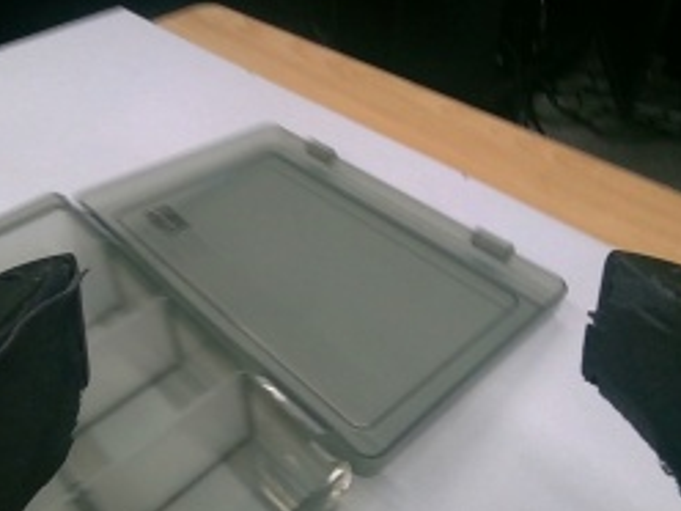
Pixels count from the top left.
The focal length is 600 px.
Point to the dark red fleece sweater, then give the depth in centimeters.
I can't answer that: there isn't a dark red fleece sweater in the photo.

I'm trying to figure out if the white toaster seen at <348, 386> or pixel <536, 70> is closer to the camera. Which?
I don't see a white toaster.

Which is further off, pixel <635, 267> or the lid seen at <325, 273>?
From the camera's viewpoint, the farther of pixel <635, 267> and the lid seen at <325, 273> is the lid seen at <325, 273>.

